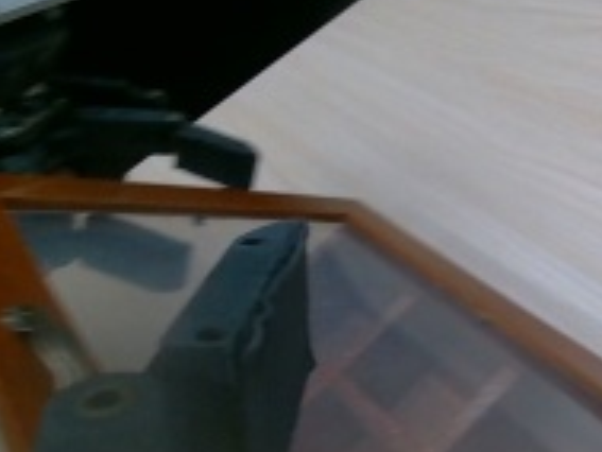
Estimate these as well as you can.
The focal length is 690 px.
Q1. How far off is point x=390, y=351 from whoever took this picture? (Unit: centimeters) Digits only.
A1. 27.1

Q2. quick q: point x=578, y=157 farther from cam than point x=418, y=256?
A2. yes

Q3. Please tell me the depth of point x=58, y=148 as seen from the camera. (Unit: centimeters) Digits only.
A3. 32.8

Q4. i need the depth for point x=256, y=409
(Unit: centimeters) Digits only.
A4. 7.7

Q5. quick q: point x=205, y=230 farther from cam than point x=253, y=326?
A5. yes

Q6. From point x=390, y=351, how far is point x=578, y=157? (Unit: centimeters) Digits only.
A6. 19.9

